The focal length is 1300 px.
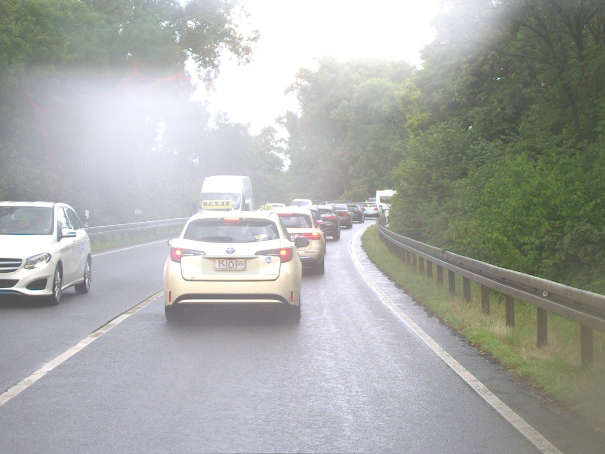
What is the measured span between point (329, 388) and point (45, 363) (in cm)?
307

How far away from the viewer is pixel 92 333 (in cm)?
1526

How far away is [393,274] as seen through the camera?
28.1 meters

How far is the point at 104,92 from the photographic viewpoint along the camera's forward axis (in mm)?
53846

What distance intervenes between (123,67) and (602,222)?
4222cm

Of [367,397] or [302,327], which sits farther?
[302,327]

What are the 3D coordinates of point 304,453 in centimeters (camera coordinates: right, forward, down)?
(1, 797, 138)

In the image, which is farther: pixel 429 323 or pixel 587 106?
pixel 587 106

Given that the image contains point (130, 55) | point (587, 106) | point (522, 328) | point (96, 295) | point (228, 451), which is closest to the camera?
point (228, 451)

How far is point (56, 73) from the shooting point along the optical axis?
46.5 metres

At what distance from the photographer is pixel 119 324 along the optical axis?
16317 mm

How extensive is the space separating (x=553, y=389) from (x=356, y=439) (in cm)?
261

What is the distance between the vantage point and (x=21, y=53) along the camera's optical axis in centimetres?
3956

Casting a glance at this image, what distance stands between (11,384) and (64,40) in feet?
135

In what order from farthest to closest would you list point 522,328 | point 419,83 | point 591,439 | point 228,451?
point 419,83
point 522,328
point 591,439
point 228,451

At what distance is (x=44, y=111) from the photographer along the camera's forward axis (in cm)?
4649

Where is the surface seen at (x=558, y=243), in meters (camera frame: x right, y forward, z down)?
(3.99, 20.28, 0.26)

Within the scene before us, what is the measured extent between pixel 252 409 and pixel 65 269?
10.7 m

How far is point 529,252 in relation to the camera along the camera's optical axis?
1988cm

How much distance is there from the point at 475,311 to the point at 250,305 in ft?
13.1

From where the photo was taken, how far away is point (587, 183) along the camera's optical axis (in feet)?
69.2

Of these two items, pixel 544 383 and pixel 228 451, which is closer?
pixel 228 451

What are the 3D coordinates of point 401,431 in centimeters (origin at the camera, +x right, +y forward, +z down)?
(67, 886, 138)
